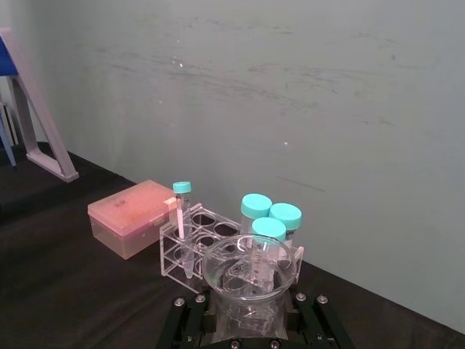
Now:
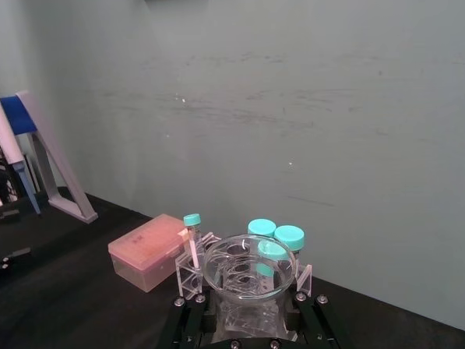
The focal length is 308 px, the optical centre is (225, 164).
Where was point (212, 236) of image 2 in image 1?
[200, 207]
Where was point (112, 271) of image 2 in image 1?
[90, 234]
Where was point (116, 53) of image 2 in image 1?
[113, 5]
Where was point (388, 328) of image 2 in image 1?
[372, 317]
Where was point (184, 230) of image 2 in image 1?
[172, 199]
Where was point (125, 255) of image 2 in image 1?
[106, 218]
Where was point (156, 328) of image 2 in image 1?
[133, 297]
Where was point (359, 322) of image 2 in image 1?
[344, 309]
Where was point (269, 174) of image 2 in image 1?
[262, 152]
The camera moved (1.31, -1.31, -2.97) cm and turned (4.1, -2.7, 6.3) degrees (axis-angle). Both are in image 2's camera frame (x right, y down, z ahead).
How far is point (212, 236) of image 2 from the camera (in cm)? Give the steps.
In image 1: (200, 207)
Lens distortion: small
Corrected for the turn = (200, 207) rotated by (-4.1, 2.7, -6.3) degrees = (220, 231)
Shift in x = 220 - 212 = 8 px, too small to triangulate
Depth by eye ≈ 44.5 cm
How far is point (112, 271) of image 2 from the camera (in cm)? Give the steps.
In image 1: (90, 234)
Lens distortion: small
Corrected for the turn = (90, 234) rotated by (-4.1, 2.7, -6.3) degrees = (114, 270)
Shift in x = 114 - 112 = 2 px, too small to triangulate
Depth by eye ≈ 49.1 cm
